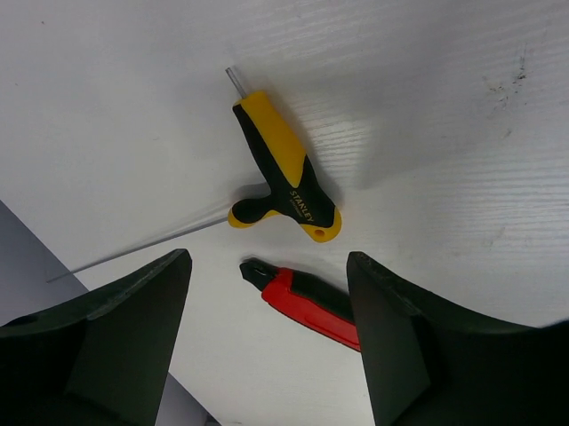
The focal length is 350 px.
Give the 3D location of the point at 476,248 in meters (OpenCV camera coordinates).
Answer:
(0.098, 0.015, 0.174)

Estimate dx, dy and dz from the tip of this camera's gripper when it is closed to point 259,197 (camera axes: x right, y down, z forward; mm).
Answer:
(-6, -28, 28)

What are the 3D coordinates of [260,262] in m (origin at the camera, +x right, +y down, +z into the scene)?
(-0.012, 0.027, 0.213)

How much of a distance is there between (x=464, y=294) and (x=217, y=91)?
0.172m

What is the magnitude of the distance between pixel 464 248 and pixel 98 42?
0.192 meters

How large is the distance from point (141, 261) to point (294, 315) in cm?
11.2

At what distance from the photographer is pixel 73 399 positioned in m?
0.068

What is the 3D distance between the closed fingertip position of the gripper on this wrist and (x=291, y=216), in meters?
0.027

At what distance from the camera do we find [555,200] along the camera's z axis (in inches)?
5.79

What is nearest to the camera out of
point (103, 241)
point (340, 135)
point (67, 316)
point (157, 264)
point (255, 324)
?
point (67, 316)

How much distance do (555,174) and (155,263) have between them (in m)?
0.161

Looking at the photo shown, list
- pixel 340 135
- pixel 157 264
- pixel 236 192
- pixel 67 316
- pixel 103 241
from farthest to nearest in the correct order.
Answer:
pixel 103 241 > pixel 236 192 > pixel 340 135 > pixel 157 264 > pixel 67 316

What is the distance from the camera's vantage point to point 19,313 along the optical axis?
262mm

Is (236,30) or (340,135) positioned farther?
(340,135)

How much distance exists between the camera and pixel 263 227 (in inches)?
7.59

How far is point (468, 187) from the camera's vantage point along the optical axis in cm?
15.1

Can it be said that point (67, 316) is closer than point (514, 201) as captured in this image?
Yes

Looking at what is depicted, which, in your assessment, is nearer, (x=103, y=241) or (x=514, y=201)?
(x=514, y=201)

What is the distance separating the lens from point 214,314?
268 millimetres

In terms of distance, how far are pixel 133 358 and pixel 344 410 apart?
1.024 ft

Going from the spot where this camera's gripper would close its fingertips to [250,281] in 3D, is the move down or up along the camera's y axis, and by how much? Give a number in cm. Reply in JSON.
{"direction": "down", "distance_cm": 2.3}

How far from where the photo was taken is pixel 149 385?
4.14 inches

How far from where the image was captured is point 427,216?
16.6cm

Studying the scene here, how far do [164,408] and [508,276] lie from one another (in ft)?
1.291

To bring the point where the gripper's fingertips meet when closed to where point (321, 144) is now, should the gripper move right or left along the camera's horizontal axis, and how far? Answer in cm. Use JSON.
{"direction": "right", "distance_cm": 2.3}

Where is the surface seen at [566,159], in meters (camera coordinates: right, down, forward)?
(0.112, -0.023, 0.135)

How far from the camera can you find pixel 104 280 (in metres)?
0.268
